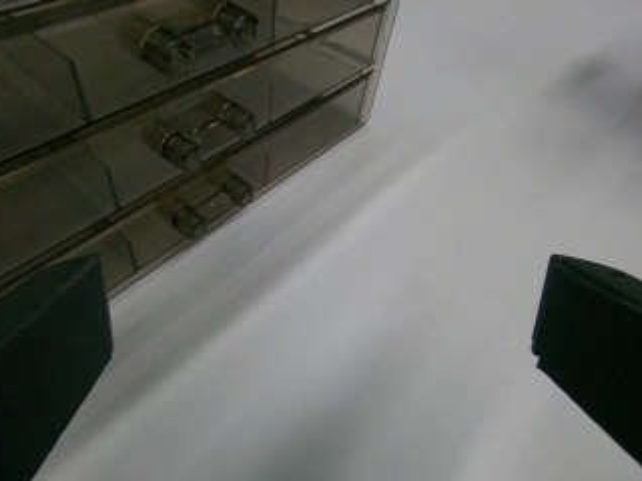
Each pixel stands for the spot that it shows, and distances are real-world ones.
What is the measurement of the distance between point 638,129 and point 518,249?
158 millimetres

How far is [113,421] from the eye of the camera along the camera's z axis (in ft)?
0.447

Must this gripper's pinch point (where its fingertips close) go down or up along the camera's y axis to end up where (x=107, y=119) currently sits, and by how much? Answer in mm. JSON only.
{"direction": "up", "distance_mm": 41}

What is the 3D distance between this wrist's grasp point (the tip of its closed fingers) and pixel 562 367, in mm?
56

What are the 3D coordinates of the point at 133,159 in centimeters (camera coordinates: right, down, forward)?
(-5.8, -2.5, 13.1)

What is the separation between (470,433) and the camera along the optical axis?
0.506 ft

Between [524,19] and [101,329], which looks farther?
[524,19]

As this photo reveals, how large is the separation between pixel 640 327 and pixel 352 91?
17.6cm

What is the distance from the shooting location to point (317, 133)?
0.710ft

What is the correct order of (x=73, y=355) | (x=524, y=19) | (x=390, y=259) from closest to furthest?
1. (x=73, y=355)
2. (x=390, y=259)
3. (x=524, y=19)

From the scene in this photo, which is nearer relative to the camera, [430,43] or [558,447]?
[558,447]

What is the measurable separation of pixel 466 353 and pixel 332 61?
0.437ft

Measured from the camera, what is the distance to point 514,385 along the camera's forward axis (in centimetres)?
16.8

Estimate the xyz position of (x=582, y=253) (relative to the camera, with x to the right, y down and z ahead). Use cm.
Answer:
(12.4, 0.6, 21.7)

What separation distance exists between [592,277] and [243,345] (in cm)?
11.6

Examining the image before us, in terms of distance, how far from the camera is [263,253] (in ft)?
0.618

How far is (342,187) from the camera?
22.2 centimetres

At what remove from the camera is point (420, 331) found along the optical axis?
0.177 metres

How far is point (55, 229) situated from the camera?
12.1 cm

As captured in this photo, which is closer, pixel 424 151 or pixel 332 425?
pixel 332 425

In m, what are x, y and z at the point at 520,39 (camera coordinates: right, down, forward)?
(0.158, -0.160, 0.359)

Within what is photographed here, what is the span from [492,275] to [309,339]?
0.090 metres

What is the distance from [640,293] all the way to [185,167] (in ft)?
0.382

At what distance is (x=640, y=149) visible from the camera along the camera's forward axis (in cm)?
28.2

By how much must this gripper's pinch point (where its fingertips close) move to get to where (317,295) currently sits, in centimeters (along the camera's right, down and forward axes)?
(-0.1, 1.5, 6.6)

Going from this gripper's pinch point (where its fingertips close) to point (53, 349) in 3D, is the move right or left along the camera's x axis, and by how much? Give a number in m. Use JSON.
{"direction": "left", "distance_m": 0.042}

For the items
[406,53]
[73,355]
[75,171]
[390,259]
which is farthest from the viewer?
[406,53]
